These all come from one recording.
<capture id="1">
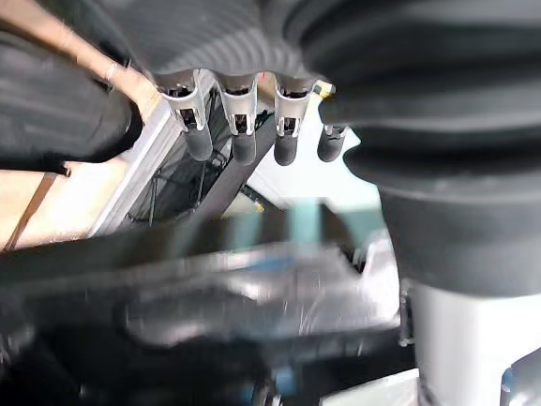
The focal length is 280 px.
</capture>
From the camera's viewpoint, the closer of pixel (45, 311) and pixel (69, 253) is pixel (69, 253).
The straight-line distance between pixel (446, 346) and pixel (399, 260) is 24 mm.
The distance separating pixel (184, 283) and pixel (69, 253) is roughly 58 mm.
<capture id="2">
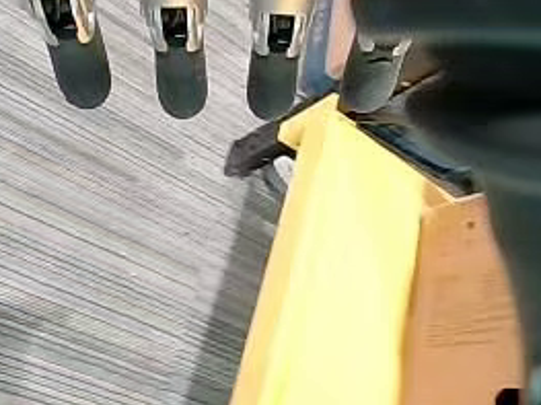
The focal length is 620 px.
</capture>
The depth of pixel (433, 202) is 664 mm.
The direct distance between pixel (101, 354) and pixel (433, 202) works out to 377 mm.
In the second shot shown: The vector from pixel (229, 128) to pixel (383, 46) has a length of 649 mm.
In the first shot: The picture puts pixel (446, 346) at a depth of 72 mm.
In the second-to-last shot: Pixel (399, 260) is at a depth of 77 mm.
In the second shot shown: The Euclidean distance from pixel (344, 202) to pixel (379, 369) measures 157 mm.
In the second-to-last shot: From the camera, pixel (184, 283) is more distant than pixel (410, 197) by 96 mm.
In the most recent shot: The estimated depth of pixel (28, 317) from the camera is 584 mm.
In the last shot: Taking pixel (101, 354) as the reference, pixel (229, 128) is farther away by 161 mm.
